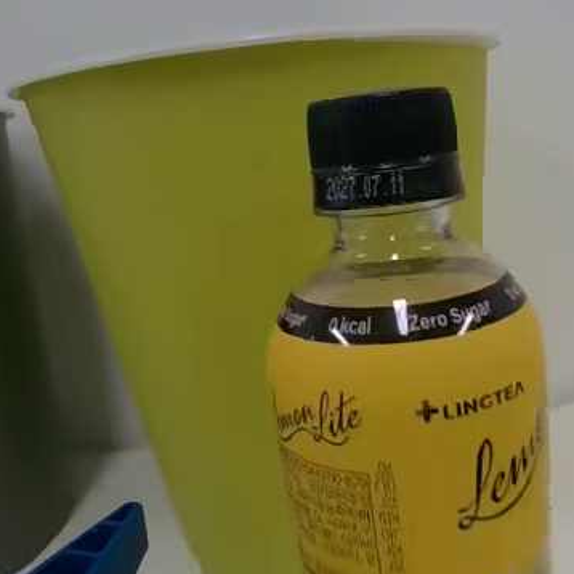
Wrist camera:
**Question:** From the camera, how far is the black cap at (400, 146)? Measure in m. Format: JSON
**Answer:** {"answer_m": 0.119}

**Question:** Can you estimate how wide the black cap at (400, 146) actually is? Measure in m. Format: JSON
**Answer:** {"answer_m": 0.021}

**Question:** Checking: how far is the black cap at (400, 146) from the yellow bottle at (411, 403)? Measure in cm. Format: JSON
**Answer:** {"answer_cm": 4.8}

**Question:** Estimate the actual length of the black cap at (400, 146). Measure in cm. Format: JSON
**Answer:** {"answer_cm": 3.0}

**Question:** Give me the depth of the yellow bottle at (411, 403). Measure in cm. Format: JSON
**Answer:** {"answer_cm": 11.6}

